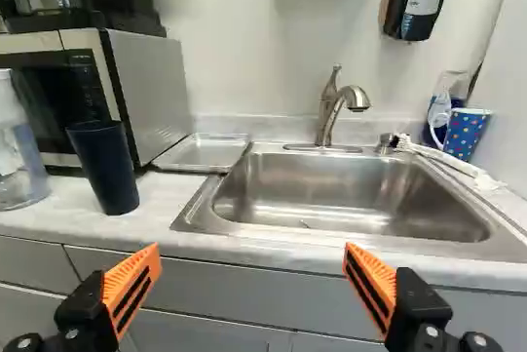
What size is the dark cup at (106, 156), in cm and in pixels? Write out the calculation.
Real size: about 18.0 cm
Edge pixels: (91, 121), (131, 210)
Size in the image = sqrt((131 - 91)^2 + (210 - 121)^2) = 98 px
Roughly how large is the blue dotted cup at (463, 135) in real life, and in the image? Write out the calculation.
Real size: about 13.3 cm
Edge pixels: (456, 157), (473, 108)
Size in the image = sqrt((473 - 456)^2 + (157 - 108)^2) = 52 px
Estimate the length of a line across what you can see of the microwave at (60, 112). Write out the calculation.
Real size: about 30.4 cm
Edge pixels: (60, 30), (60, 166)
Size in the image = 166 - 30 = 136 px
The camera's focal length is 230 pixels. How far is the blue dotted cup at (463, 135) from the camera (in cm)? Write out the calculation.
Distance from the camera = focal length * real size / size in the image = 230 * 13.3 / 52 = 58.8 cm
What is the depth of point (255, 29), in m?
0.738
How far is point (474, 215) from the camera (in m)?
0.447
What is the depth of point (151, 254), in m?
0.168
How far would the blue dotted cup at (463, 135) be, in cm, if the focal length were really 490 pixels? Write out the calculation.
Distance from the camera = focal length * real size / size in the image = 490 * 13.3 / 52 = 125.3 cm
